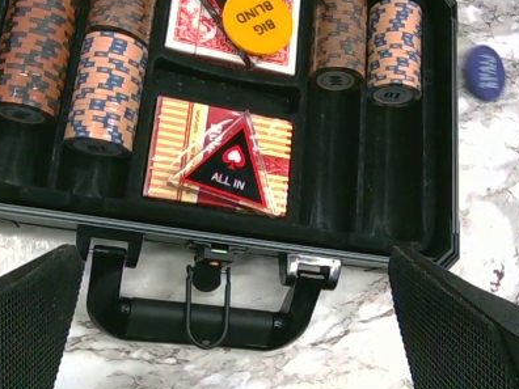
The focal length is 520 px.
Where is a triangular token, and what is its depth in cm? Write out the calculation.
Pixel: (228, 173)
Edges: (223, 196), (248, 120)
Apparent span = √((248 - 223)² + (196 - 120)²) = 80 px
Real span ≈ 5.3 cm
Depth = focal length × real span / apparent span = 520 × 5.3 / 80 = 34.5 cm
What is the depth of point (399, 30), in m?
0.365
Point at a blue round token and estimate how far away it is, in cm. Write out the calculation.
Pixel: (484, 67)
Edges: (485, 46), (485, 100)
Apparent span = 100 - 46 = 54 px
Real span ≈ 4.5 cm
Depth = focal length × real span / apparent span = 520 × 4.5 / 54 = 43.3 cm
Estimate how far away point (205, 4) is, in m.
0.346
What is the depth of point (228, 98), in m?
0.354
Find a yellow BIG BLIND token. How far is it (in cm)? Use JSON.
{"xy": [257, 16], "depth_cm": 34.2}
